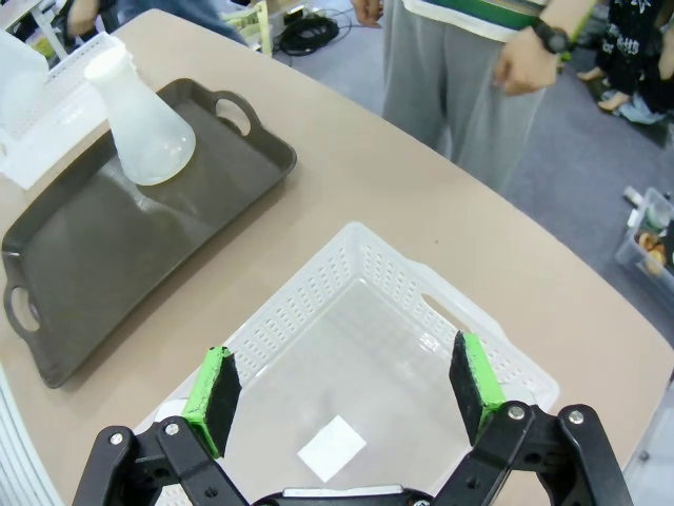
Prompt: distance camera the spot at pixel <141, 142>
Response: about 15.0 inches

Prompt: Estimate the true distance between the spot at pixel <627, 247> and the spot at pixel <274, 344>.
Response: about 55.6 inches

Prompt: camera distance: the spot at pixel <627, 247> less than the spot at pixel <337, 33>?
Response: yes

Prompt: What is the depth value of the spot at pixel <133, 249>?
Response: about 15.9 inches

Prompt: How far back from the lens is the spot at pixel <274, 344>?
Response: about 13.0 inches

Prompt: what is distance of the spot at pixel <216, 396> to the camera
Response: about 4.4 inches

